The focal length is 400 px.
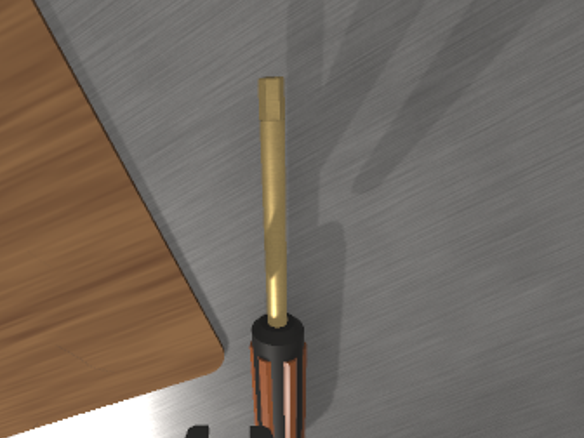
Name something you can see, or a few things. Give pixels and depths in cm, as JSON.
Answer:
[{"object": "screwdriver", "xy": [277, 329], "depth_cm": 12.6}]

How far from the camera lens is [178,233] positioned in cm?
12.3

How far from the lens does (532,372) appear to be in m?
0.168

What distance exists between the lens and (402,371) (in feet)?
0.522

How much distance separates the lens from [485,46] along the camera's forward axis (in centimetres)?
11.7

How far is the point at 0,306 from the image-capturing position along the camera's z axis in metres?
0.120

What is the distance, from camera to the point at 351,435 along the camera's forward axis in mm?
170

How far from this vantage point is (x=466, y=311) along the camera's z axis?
5.97 inches
